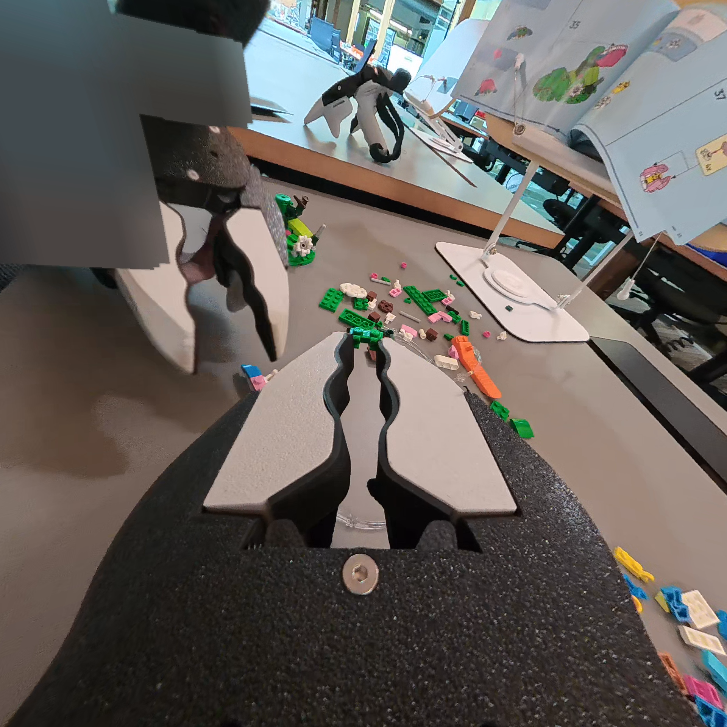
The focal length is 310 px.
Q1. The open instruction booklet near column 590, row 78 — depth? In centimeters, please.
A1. It's roughly 32.2cm from the lens.

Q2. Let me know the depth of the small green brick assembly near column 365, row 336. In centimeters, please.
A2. 14.2cm or so.

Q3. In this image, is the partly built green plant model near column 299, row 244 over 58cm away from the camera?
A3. no

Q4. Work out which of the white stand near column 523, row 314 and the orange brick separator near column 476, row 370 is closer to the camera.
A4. Going with the orange brick separator.

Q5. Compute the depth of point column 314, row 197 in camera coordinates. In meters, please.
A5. Around 0.460m.

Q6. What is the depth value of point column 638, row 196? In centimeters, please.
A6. Looks like 28.4cm.

